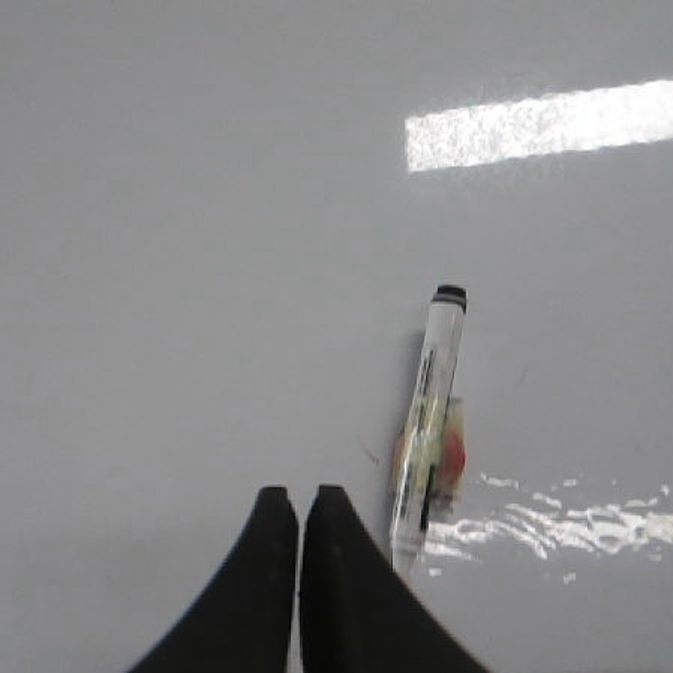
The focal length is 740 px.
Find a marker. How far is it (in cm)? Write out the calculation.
Pixel: (417, 468)
Opposite edges: (405, 426), (443, 434)
Apparent size = sqrt((443 - 405)**2 + (434 - 426)**2) = 39 px
Physical size ~ 1.7 cm
Distance from the camera = focal length * physical size / apparent size = 740 * 1.7 / 39 = 32.3 cm
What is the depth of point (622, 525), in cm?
31.5
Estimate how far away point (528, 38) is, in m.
0.39
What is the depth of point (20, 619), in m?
0.32
